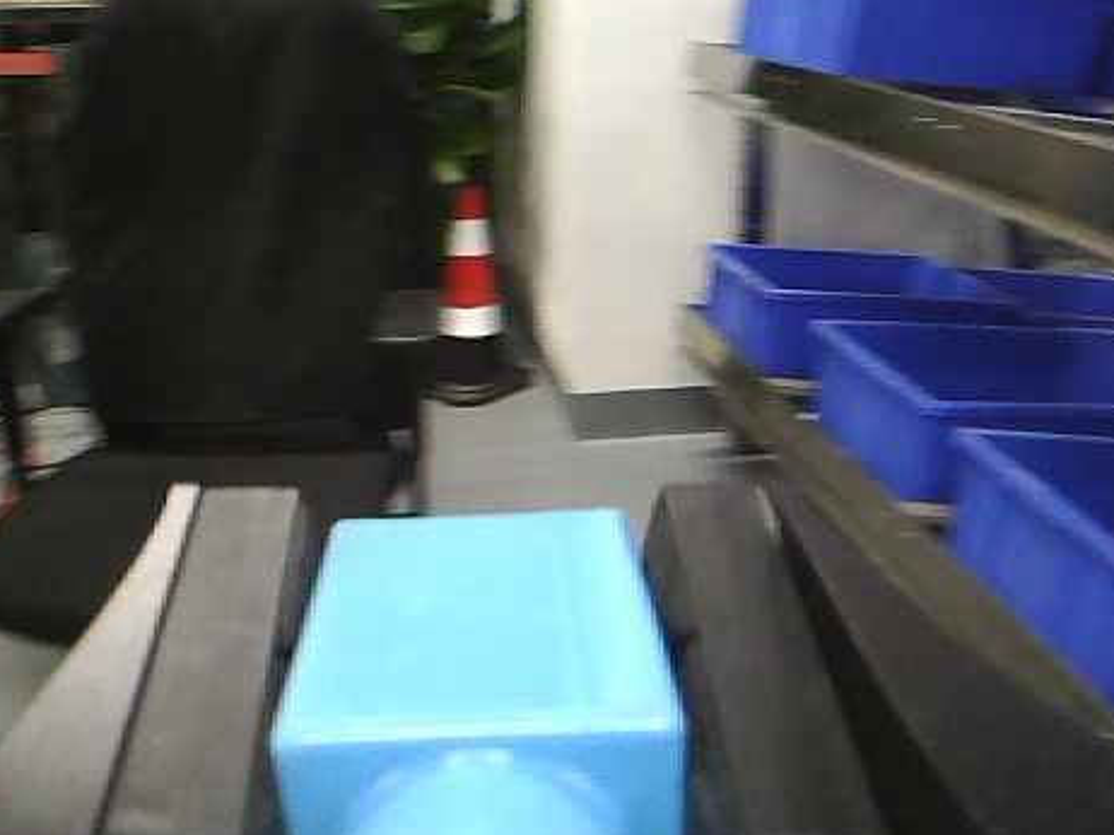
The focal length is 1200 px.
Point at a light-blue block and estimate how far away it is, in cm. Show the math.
Pixel: (478, 715)
Endpoints: (285, 687), (673, 687)
Apparent size = 673 - 285 = 388 px
Physical size: about 2.8 cm
Depth = focal length * physical size / apparent size = 1200 * 2.8 / 388 = 8.7 cm
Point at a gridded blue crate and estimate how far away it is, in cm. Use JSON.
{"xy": [1110, 541], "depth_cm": 115.4}
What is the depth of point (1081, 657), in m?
1.205
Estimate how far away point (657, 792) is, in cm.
8.3
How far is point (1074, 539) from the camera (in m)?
1.205
